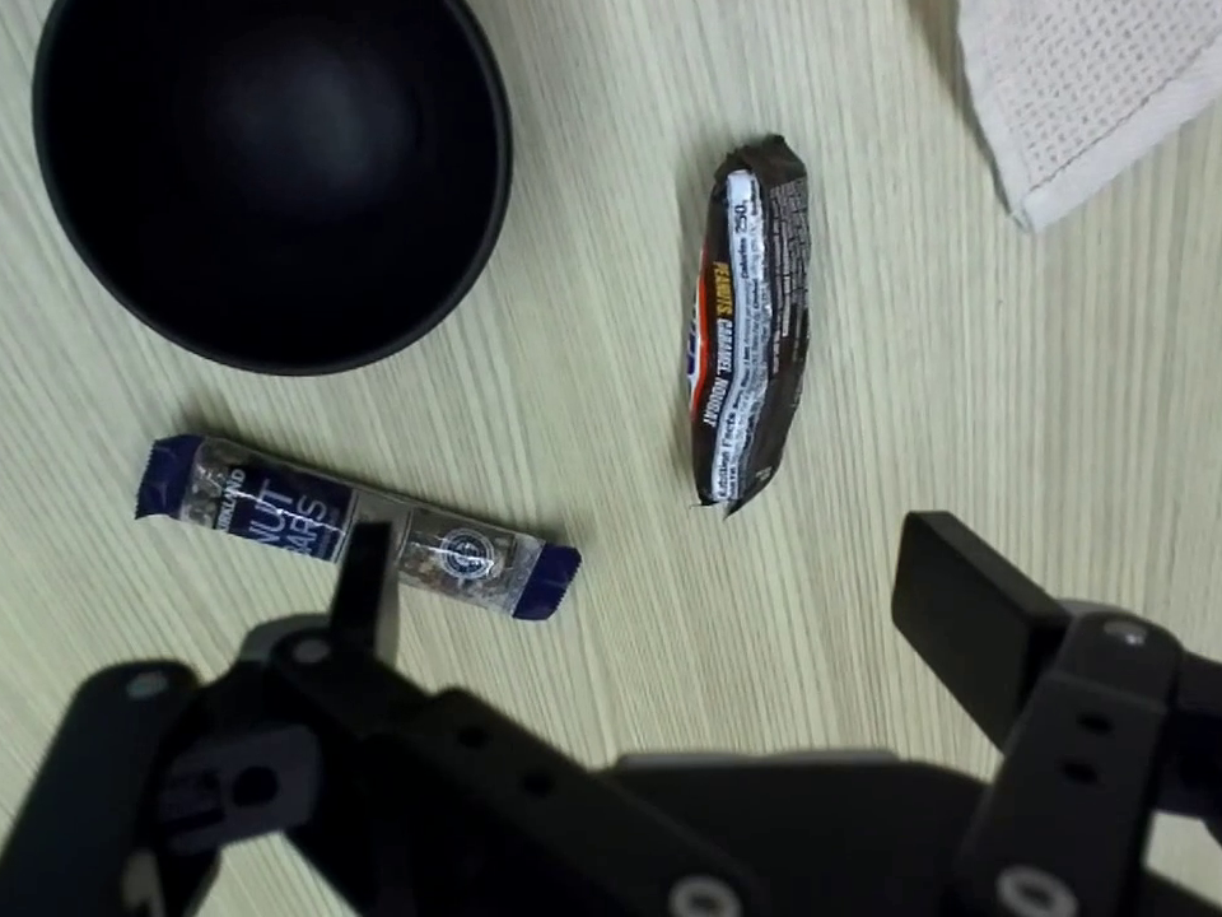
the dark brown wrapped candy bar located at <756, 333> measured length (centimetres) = 12.7
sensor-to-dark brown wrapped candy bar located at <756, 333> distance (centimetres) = 29.5
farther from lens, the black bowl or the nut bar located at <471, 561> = nut bar
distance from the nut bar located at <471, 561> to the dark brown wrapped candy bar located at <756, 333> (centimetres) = 12.9
